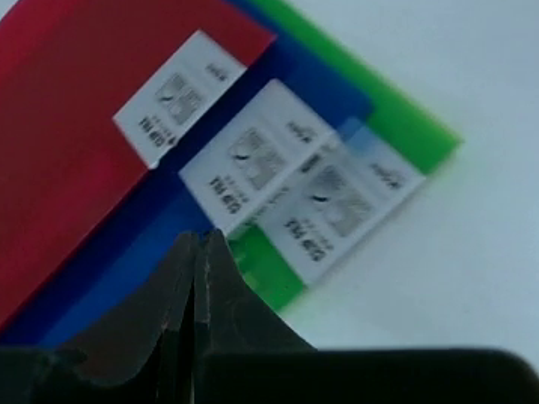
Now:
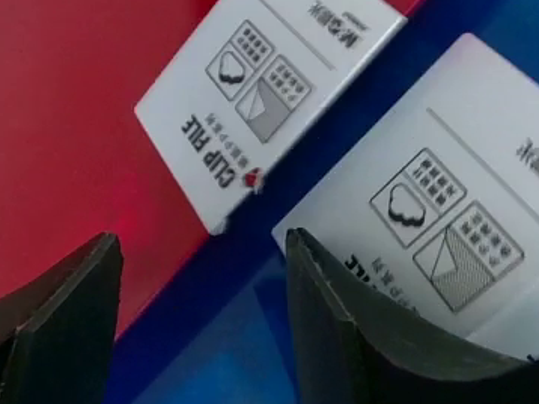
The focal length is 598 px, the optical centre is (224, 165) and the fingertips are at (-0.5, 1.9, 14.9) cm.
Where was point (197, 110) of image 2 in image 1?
[148, 114]
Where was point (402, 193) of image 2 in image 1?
[241, 147]
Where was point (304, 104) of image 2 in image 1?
[200, 106]
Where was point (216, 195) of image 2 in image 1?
[154, 150]
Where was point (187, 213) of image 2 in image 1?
[136, 162]
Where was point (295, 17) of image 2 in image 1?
[199, 70]
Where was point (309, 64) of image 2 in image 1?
[204, 89]
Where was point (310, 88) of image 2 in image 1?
[204, 99]
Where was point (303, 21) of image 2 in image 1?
[203, 72]
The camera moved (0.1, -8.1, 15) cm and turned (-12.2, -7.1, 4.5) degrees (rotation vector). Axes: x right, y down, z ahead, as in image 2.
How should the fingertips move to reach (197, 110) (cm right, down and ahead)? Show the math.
Same point in image 1: (148, 114)
Lens distortion: small
With the camera's turn undone = (148, 114) rotated by (12.2, 7.1, -4.5) degrees = (212, -14)
Parallax in y = -14 - 110 = -124 px
Pixels from centre = -14 - 165 = -179 px
Depth = (focal length * move down - pixels from centre * move ahead) / parallax = (598 * (-8.1) - (-179) * 15) / (-124) = (-4843.8 - (-2685)) / (-124) = -2158.8 / (-124) = 17.4 cm
Right of the camera = (x - centre x) * depth / focal length = (197 - 224) * 17.4 / 598 = -0.8 cm
Down from the camera = (y - centre y) * depth / focal length = (110 - 165) * 17.4 / 598 = -1.6 cm
Offset = (right, down, depth) - fingertips = (-0.8, -1.6, 17.4) - (-0.5, 1.9, 14.9) = (-0.3, -3.5, 2.5) cm
Would the fingertips close on that exact spot? no
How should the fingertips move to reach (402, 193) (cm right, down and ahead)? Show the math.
Same point in image 1: (241, 147)
Lens distortion: small
With the camera's turn undone = (241, 147) rotated by (12.2, 7.1, -4.5) degrees = (311, 11)
Parallax in y = 11 - 193 = -182 px
Pixels from centre = 11 - 165 = -154 px
Depth = (focal length * move down - pixels from centre * move ahead) / parallax = (598 * (-8.1) - (-154) * 15) / (-182) = (-4843.8 - (-2310)) / (-182) = -2533.8 / (-182) = 13.9 cm
Right of the camera = (x - centre x) * depth / focal length = (402 - 224) * 13.9 / 598 = 4.1 cm
Down from the camera = (y - centre y) * depth / focal length = (193 - 165) * 13.9 / 598 = 0.7 cm
Offset = (right, down, depth) - fingertips = (4.1, 0.7, 13.9) - (-0.5, 1.9, 14.9) = (4.6, -1.2, -1.0) cm
Would the fingertips close on that exact spot? maybe
